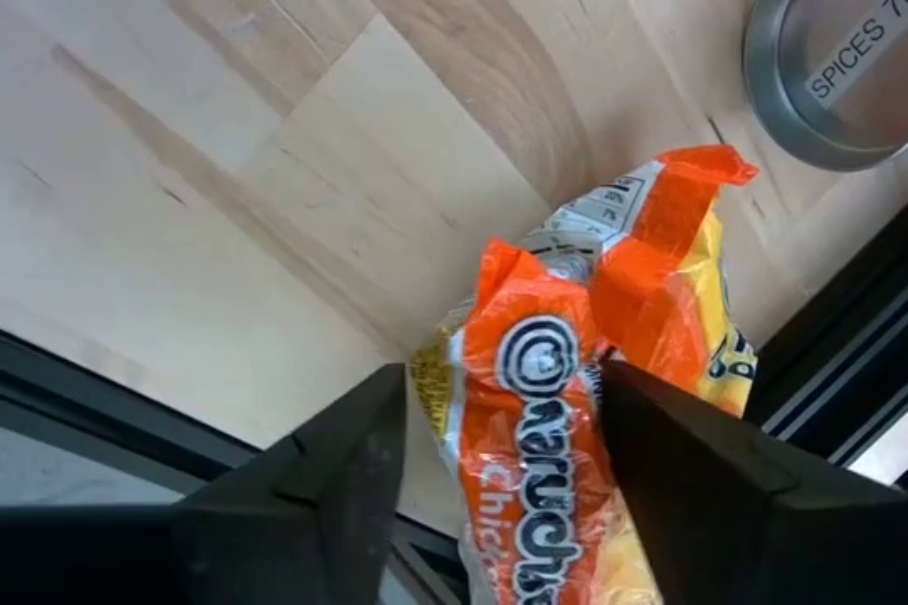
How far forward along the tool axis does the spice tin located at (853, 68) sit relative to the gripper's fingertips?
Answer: 38 millimeters.
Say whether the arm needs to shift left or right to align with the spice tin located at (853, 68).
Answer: Right.
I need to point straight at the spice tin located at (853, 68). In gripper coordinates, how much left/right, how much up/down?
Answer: 78 millimeters right, then 61 millimeters up.
